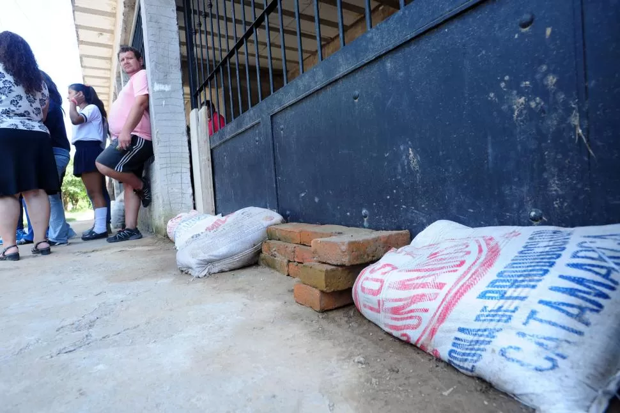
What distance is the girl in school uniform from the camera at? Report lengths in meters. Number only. 3.87
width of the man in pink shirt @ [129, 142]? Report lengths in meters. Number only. 0.41
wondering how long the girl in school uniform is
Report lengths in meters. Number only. 1.47
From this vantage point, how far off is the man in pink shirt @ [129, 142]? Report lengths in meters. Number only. 3.48
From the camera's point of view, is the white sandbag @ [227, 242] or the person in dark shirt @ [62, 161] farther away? person in dark shirt
